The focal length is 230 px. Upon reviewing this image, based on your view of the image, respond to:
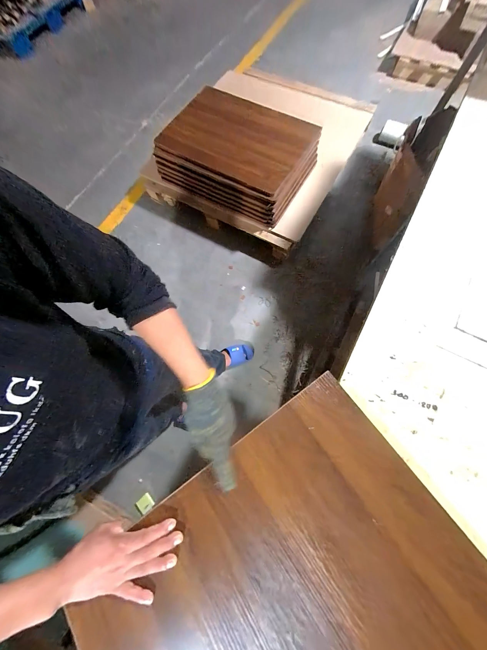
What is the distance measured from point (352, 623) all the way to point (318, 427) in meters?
0.255

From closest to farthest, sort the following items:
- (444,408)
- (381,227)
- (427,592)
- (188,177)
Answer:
(427,592) < (444,408) < (381,227) < (188,177)

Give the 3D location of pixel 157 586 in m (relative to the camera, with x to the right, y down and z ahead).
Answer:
(-0.130, 0.394, 0.347)

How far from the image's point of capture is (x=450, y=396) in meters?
0.418

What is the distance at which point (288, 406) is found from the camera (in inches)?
16.33

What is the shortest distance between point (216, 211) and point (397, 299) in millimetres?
1215

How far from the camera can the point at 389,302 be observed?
47.2cm

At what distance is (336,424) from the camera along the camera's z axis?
0.394 meters

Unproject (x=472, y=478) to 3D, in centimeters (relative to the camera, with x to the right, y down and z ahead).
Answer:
(37.3, 24.9, 37.5)

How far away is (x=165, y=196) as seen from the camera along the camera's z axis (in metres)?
1.496

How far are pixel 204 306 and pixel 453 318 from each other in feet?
3.684

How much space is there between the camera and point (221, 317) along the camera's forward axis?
134.6cm

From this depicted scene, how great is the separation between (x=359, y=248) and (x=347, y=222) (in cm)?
17.2

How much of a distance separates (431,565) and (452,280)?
1.648 ft

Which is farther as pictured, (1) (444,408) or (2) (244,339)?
(2) (244,339)

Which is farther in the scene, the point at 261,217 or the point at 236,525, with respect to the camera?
the point at 261,217

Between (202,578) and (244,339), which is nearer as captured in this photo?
(202,578)

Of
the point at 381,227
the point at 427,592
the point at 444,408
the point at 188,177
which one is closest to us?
the point at 427,592

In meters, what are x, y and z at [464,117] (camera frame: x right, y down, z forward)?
(0.710, -0.664, 0.739)

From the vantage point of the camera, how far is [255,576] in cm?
34.6

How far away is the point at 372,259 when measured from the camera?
1.208 m

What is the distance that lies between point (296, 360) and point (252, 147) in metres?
1.171

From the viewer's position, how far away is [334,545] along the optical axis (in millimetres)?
351
